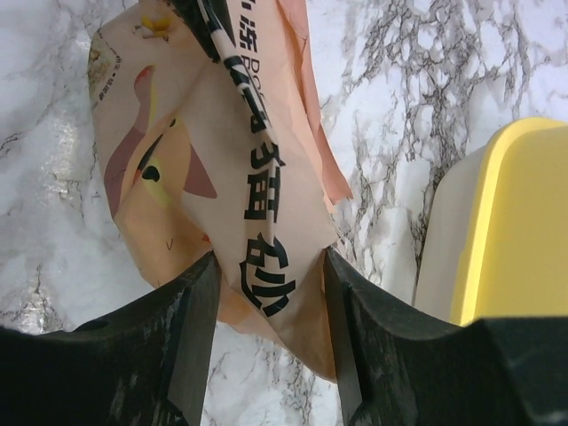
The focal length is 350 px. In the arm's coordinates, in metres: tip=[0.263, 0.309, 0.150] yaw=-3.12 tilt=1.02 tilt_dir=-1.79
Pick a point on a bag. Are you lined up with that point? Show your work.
Bag: at (216, 159)
Spot straight below the gripper: (272, 260)
Gap right in the picture ≈ -0.026 m
Gap up in the picture ≈ 0.040 m
Picture right, in the arm's axes = (cos(yaw), sin(yaw)) = (cos(-3.12), sin(-3.12)) = (-1.000, -0.022)
Picture up, in the arm's axes = (-sin(yaw), cos(yaw)) = (0.022, -1.000)
Move = gap right × picture right + gap up × picture up = -0.026 × (-1.000, -0.022) + 0.040 × (0.022, -1.000) = (0.027, -0.039) m
Goal = tip + move = (0.263, 0.309) + (0.027, -0.039) = (0.290, 0.270) m
Length of the move = √(0.027² + (-0.039)²) = 0.047 m
Lined up (within 0.02 m)? 0.047 ≥ 0.02, so no
